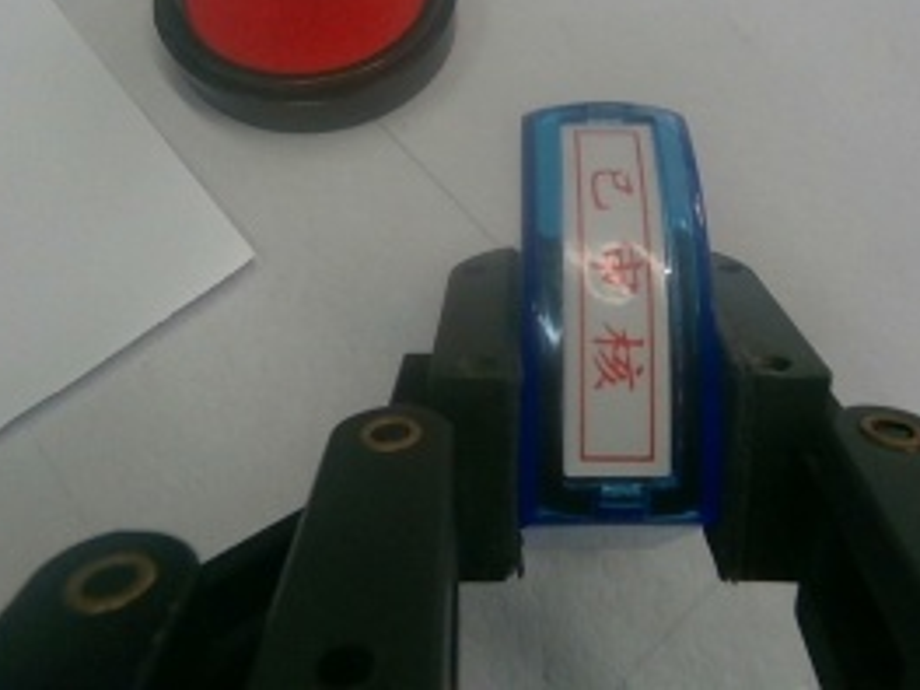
the blue self-inking stamp range from camera	85 millimeters
the blue self-inking stamp_width	22 millimeters
the blue self-inking stamp long side	52 millimeters
